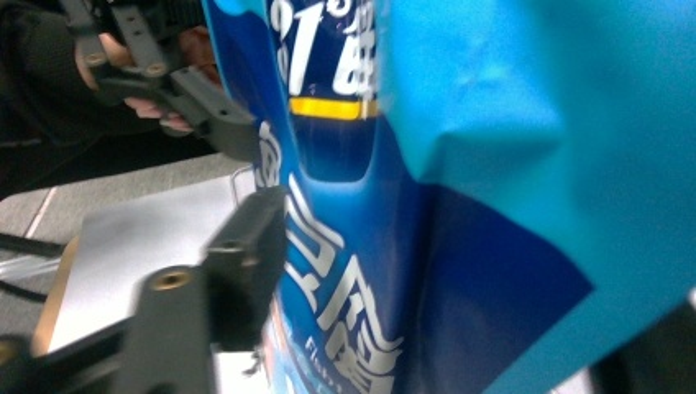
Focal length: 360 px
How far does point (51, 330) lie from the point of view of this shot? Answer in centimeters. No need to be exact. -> 28 centimeters
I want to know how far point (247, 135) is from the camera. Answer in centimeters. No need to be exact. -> 15 centimeters
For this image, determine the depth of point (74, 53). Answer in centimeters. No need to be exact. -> 20 centimeters
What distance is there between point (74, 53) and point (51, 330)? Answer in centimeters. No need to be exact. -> 22 centimeters
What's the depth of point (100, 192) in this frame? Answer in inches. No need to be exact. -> 54 inches
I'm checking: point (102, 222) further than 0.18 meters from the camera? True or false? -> true
